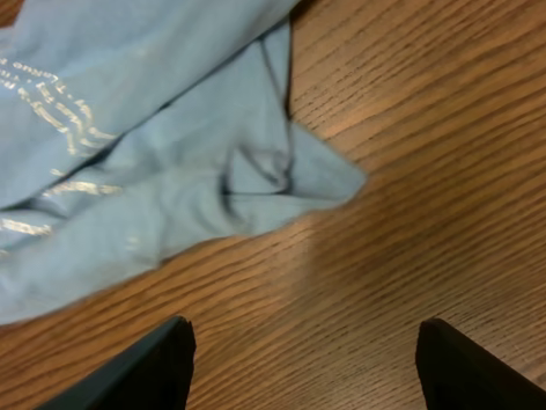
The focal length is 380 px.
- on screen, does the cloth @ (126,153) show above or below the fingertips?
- Above
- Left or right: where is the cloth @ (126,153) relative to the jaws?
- Left
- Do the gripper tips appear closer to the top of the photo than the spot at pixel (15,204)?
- No
